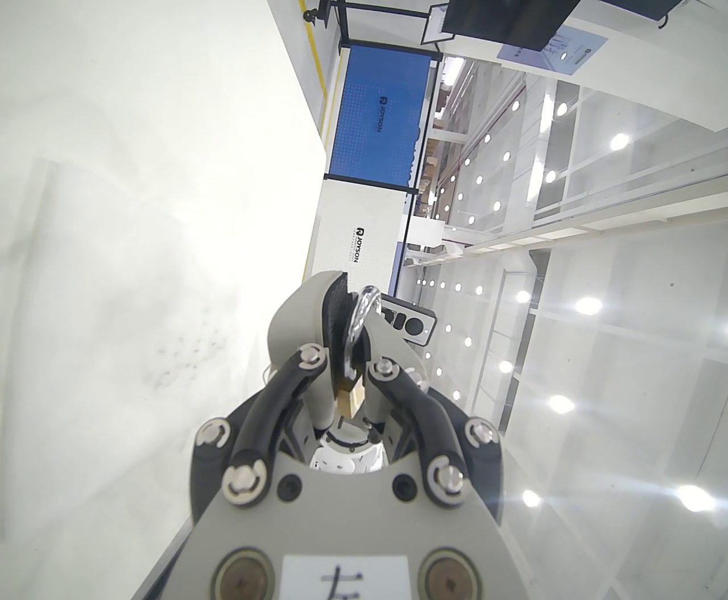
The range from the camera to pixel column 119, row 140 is 0.5 ft.
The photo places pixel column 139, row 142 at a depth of 0.5 ft.
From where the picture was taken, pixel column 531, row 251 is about 25.4 ft away.
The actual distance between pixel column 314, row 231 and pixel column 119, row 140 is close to 10.2 ft.
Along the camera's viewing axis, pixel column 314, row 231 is 10.3 ft out.
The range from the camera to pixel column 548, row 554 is 18.5 ft.
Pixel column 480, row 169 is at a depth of 28.6 ft.
